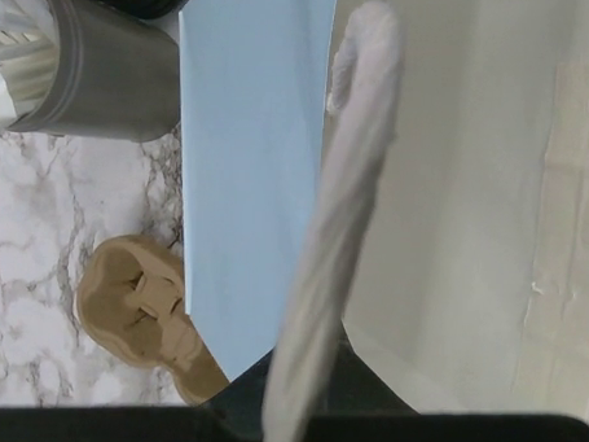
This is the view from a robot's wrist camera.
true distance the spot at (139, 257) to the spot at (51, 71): 6.5 inches.
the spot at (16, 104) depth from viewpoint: 12.2 inches.
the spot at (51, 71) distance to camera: 13.2 inches.
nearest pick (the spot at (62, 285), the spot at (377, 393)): The spot at (377, 393).
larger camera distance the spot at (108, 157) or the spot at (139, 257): The spot at (108, 157).
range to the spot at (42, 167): 21.3 inches.
